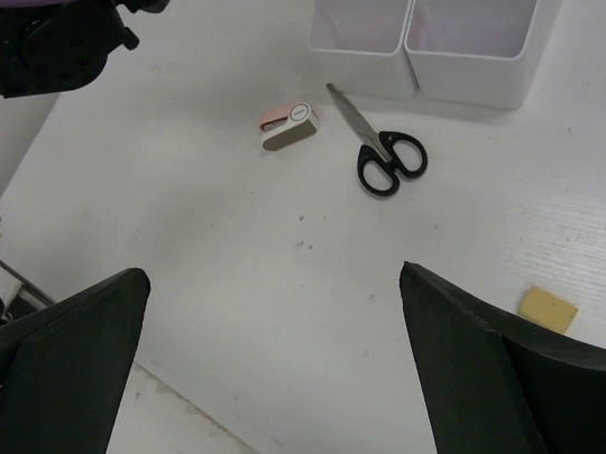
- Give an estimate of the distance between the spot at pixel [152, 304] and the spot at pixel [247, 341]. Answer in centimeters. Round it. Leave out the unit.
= 13
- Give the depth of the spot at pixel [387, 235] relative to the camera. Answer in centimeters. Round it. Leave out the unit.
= 40
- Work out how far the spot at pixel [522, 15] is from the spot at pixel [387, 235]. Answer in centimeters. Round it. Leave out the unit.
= 20
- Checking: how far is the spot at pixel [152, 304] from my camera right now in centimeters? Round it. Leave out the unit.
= 48
